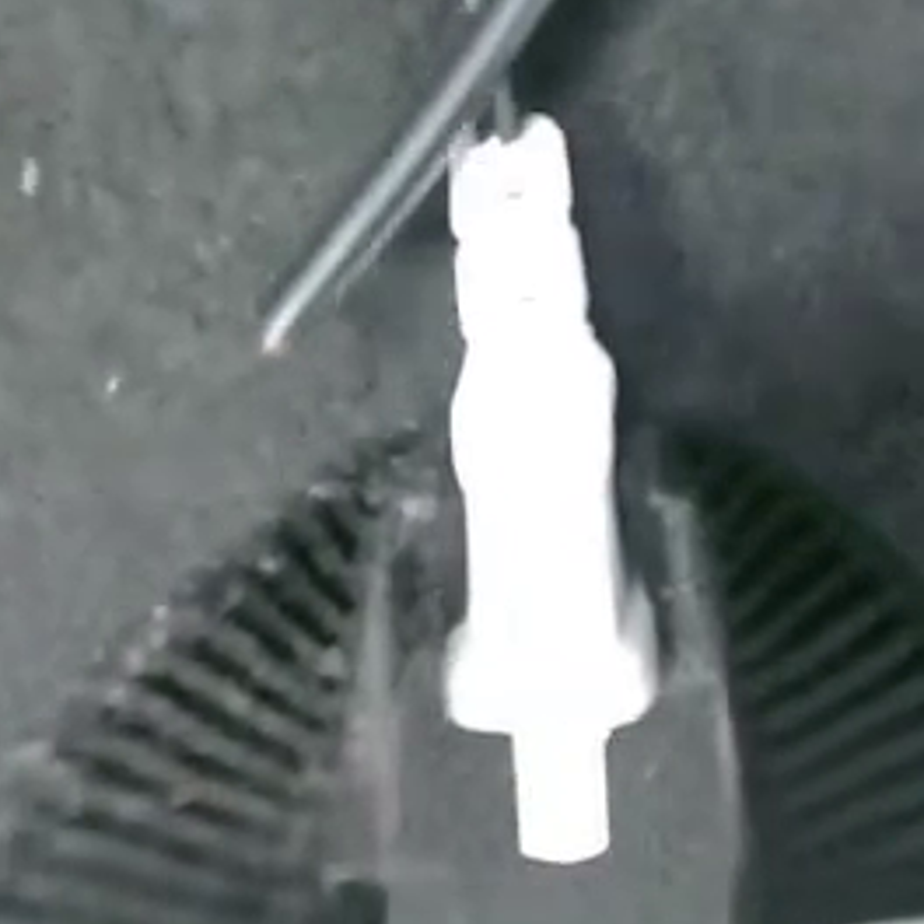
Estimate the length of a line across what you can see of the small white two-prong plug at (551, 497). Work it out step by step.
True size ≈ 5.7 cm
Edges: (551, 120), (551, 862)
Size in pixels = 862 − 120 = 742 px
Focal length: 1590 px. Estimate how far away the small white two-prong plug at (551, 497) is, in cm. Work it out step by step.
Distance = focal length × true size ÷ size in pixels = 1590 × 5.7 ÷ 742 = 12.2 cm
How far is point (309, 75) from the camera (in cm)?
11.1
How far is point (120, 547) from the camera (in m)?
0.135
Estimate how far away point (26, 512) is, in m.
0.134
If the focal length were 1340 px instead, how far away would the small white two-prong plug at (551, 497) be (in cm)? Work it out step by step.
Distance = focal length × true size ÷ size in pixels = 1340 × 5.7 ÷ 742 = 10.3 cm
